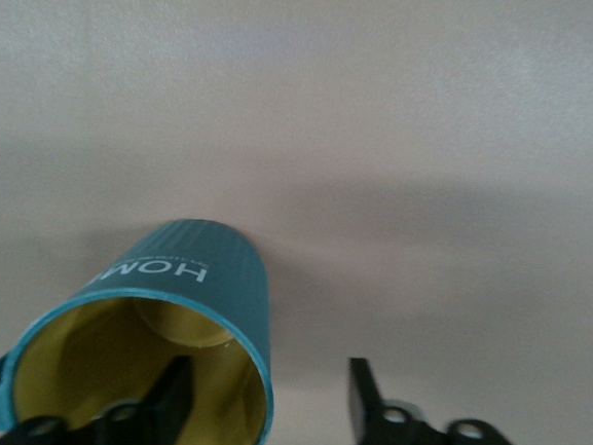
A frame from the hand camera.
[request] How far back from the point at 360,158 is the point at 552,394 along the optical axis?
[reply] 4cm behind.
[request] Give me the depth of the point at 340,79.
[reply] The depth is 19cm.
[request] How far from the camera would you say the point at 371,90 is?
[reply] The depth is 20cm.
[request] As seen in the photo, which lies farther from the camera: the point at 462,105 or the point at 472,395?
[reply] The point at 472,395, I'd say.
